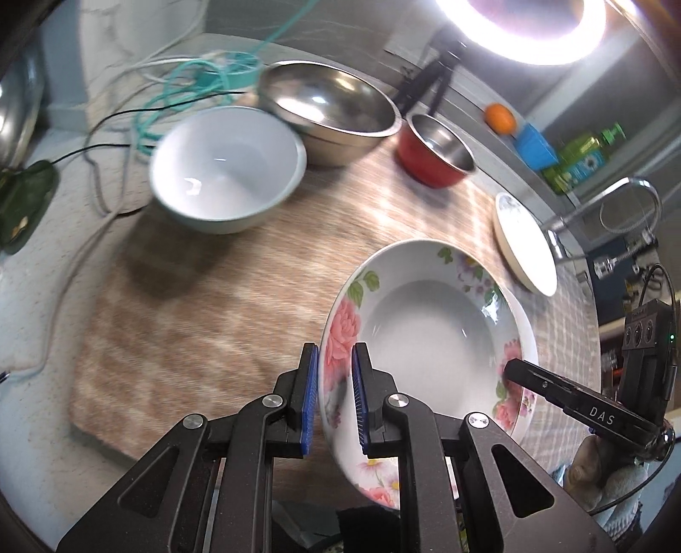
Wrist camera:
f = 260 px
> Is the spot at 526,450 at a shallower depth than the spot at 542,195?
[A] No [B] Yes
[B] Yes
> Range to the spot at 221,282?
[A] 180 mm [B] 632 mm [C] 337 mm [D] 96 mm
[A] 180 mm
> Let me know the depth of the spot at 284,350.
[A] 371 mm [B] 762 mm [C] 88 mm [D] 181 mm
[D] 181 mm
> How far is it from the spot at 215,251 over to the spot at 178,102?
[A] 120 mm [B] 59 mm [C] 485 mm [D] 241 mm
[D] 241 mm
